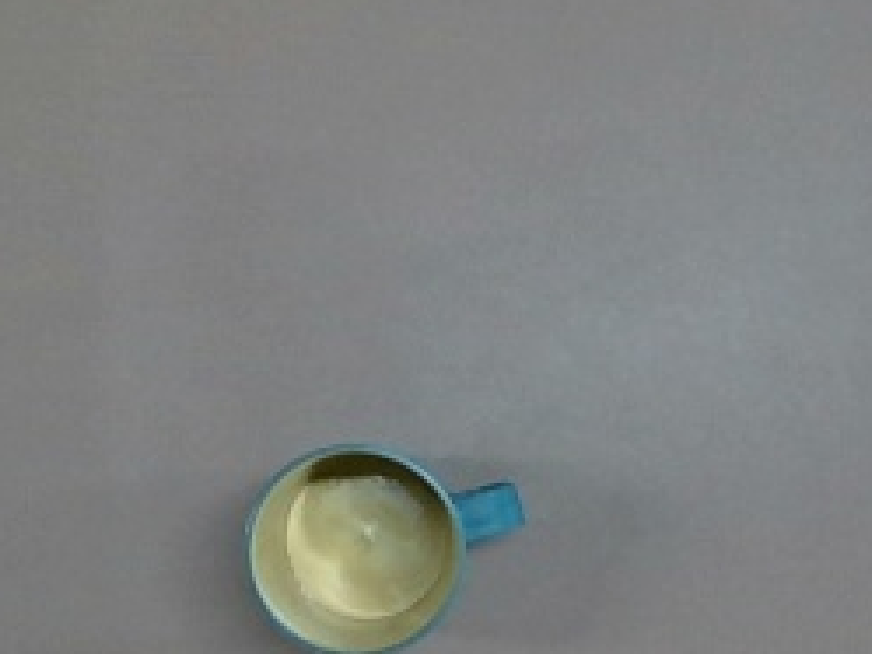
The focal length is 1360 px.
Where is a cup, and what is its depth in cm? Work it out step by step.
Pixel: (358, 540)
Endpoints: (249, 521), (461, 580)
Span in pixels = √((461 − 249)² + (580 − 521)²) = 220 px
Physical span ≈ 9.2 cm
Depth = focal length × physical span / span in pixels = 1360 × 9.2 / 220 = 56.9 cm
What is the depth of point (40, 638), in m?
0.601
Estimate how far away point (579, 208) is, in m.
0.601
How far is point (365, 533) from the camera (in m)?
0.595
